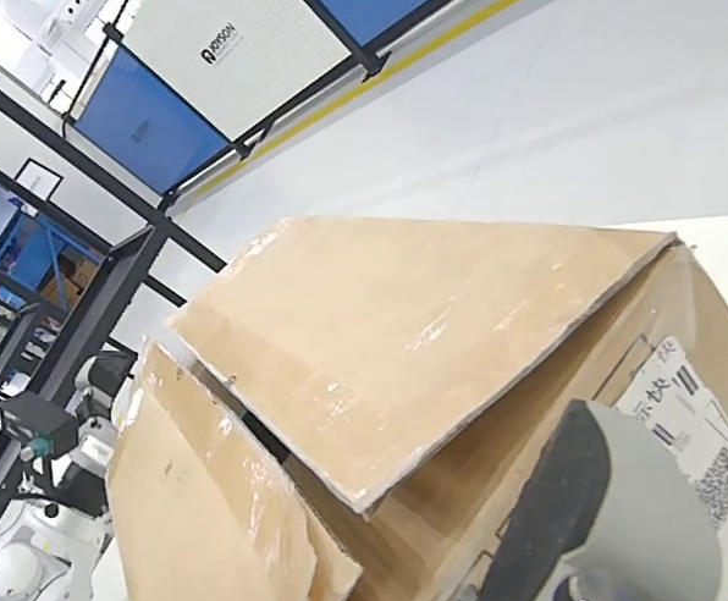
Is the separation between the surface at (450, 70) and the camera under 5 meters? Yes.
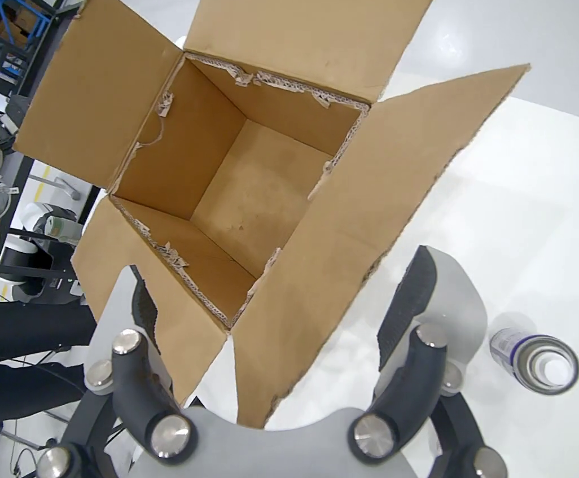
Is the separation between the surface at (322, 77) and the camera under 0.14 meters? No.
